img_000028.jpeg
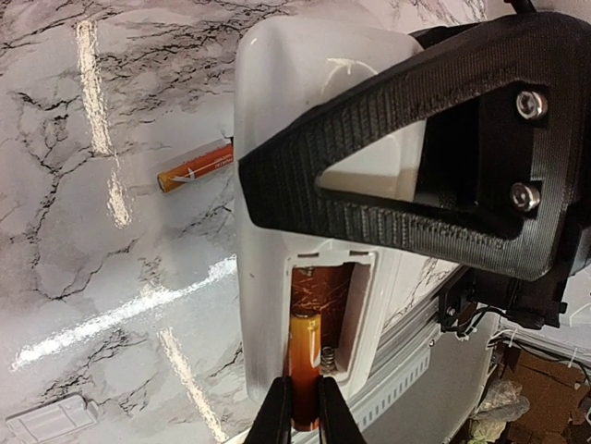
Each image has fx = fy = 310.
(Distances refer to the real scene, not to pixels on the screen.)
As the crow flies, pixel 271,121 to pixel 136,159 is 0.105 m.
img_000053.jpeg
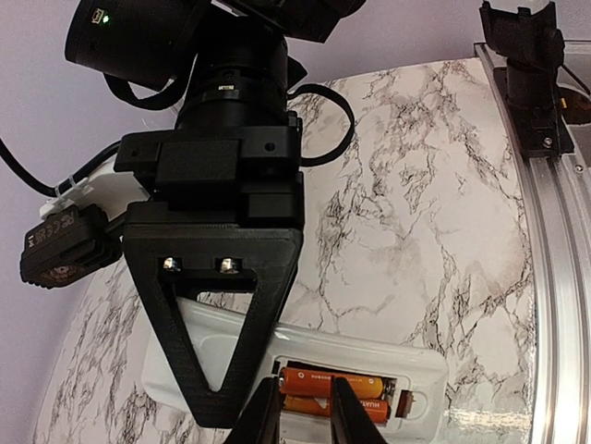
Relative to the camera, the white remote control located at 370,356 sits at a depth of 0.114 m.
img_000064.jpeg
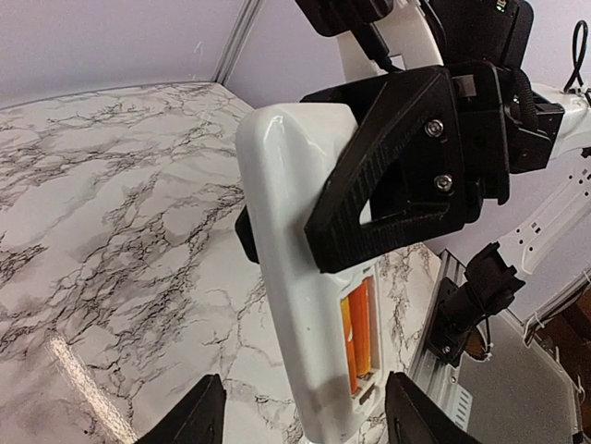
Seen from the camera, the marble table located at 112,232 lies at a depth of 0.302 m.
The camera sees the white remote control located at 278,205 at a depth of 0.079 m.
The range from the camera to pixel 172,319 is 0.273 m.
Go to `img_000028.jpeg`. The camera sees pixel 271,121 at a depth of 0.062 m.
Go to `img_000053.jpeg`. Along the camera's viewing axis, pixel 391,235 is 0.307 m out.
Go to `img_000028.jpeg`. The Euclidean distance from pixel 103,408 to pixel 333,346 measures 0.146 m.
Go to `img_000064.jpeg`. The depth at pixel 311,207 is 0.082 m.
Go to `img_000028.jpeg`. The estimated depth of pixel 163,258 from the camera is 0.152 m.
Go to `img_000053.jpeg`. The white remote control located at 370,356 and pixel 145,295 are 0.089 m apart.
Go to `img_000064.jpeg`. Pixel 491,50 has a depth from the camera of 0.139 m.
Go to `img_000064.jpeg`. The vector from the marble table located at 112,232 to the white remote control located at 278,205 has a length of 0.302 m.
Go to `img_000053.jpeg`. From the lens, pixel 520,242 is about 0.238 m away.
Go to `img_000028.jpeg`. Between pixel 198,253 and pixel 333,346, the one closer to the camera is pixel 333,346.
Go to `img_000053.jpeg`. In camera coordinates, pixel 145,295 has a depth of 0.101 m.
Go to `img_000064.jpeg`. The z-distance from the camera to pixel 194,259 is 0.335 m.
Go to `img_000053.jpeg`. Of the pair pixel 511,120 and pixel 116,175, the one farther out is pixel 511,120.
